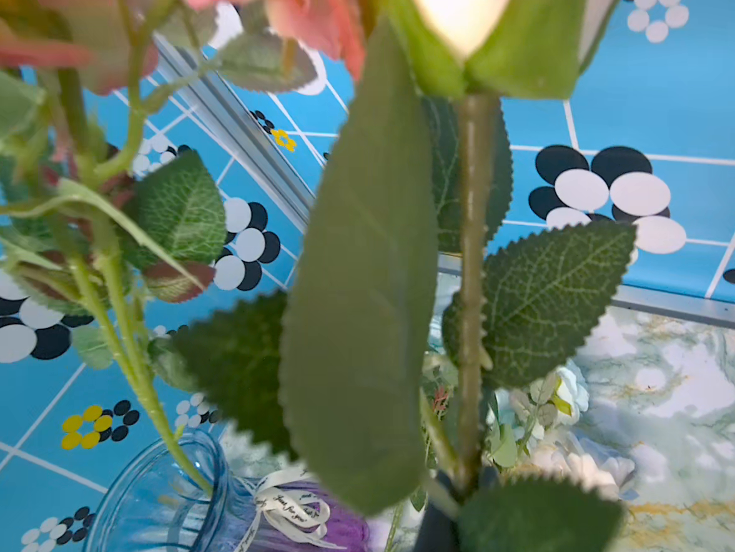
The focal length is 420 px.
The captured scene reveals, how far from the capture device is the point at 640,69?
10.91 inches

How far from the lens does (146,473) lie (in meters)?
0.350

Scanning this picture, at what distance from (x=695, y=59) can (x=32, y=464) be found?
2.388 ft

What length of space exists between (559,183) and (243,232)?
0.466 m

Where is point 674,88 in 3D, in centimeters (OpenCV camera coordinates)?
(23.2, -13.3, 27.4)

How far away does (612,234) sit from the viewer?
90mm

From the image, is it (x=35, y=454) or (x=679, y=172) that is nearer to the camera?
(x=679, y=172)

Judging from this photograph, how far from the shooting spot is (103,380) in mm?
575

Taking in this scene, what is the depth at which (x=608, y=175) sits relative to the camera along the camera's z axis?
366 millimetres

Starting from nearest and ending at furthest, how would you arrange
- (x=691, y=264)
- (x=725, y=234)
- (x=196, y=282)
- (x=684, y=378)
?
(x=196, y=282) → (x=725, y=234) → (x=684, y=378) → (x=691, y=264)

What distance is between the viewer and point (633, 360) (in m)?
0.404

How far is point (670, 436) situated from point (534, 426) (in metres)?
0.129

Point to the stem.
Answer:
(469, 287)

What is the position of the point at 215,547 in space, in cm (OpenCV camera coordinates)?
(-9.2, 16.0, 30.0)

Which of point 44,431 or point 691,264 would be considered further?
point 44,431

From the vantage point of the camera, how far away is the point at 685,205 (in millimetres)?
347

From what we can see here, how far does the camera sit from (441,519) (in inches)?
2.98

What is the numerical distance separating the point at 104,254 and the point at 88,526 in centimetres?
56.3
